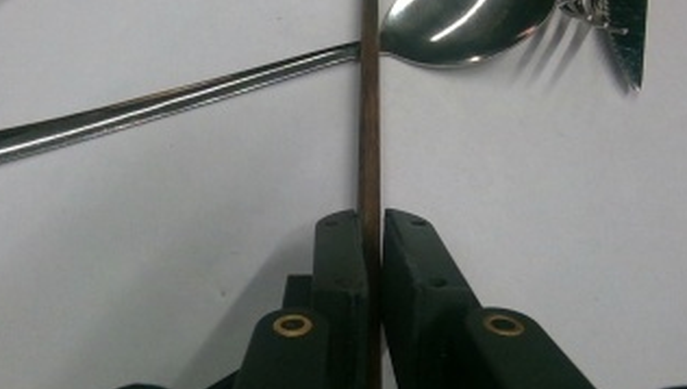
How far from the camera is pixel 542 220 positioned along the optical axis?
5.04 inches

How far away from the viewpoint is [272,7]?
0.147 metres

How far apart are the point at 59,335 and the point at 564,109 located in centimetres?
14.7

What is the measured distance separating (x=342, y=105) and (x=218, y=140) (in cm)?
3.6

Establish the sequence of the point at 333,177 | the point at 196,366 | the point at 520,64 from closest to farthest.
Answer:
the point at 196,366 < the point at 333,177 < the point at 520,64

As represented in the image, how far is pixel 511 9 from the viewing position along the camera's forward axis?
13.5 centimetres

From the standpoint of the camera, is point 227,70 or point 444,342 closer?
point 444,342

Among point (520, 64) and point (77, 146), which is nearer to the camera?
point (77, 146)

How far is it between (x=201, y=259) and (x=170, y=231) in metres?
0.011

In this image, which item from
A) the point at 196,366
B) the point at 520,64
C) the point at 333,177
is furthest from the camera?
the point at 520,64

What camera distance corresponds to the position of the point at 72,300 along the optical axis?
103 millimetres

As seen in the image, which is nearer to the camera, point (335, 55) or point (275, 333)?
point (275, 333)

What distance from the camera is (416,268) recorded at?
79mm

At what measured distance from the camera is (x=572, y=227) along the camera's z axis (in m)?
0.128

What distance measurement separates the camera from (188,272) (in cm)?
10.9

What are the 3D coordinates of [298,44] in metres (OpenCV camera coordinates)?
(-0.013, -0.044, 0.142)

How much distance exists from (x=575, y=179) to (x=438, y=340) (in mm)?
83

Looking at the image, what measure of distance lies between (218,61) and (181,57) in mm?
11

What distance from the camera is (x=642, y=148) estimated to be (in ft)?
0.468

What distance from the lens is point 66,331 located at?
0.329 feet

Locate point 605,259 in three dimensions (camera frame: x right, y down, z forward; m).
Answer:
(0.069, 0.017, 0.126)

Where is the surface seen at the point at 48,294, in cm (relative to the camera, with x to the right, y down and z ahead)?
(-6.7, 2.3, 10.3)
